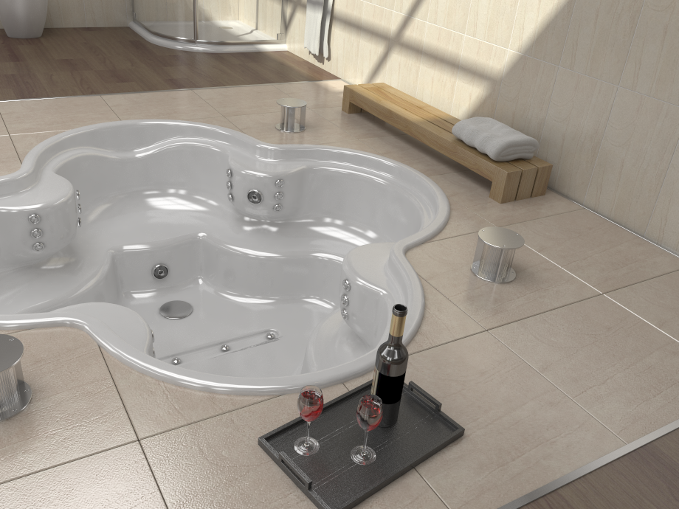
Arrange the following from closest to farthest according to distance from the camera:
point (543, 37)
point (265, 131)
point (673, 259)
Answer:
point (673, 259)
point (543, 37)
point (265, 131)

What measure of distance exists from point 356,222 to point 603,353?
1.48m

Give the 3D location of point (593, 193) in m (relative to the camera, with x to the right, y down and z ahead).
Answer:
(1.04, -0.25, 2.70)

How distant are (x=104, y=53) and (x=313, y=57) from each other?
1364mm

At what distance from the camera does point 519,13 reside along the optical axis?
2.86m

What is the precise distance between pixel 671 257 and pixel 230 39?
3283mm

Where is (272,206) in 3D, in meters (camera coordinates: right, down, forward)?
(-0.30, -0.22, 2.96)

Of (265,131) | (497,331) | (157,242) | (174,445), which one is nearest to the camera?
(174,445)

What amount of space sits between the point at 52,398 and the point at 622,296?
171 cm

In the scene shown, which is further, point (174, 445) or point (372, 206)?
point (372, 206)

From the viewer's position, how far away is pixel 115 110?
3278 millimetres

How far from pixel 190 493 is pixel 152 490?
76 millimetres

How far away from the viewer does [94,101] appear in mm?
3370

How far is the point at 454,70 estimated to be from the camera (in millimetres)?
3286

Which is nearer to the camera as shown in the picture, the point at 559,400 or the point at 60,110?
the point at 559,400

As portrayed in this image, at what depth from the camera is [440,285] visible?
6.82 ft

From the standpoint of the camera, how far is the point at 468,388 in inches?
65.1

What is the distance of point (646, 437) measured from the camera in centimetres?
155

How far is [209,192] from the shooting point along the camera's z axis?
3.23 m

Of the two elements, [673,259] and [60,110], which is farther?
[60,110]

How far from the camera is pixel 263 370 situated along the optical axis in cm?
262

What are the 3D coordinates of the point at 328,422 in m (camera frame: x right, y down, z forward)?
(-0.03, 0.38, 1.49)

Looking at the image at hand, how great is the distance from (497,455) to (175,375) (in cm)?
77
